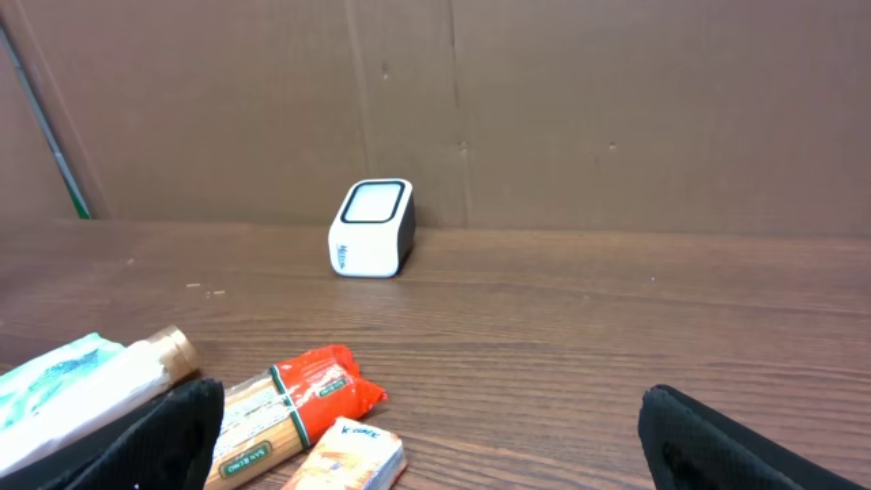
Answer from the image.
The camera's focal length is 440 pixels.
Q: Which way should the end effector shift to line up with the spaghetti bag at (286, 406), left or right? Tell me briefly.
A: Left, judging by the image.
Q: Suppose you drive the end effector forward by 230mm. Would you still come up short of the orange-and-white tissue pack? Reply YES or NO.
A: NO
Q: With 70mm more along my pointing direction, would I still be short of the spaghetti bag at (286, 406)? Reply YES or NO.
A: YES
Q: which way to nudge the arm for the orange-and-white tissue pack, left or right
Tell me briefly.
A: Easy: left.
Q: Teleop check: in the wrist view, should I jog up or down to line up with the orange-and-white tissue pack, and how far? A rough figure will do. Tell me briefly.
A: Moving 164mm down aligns it.
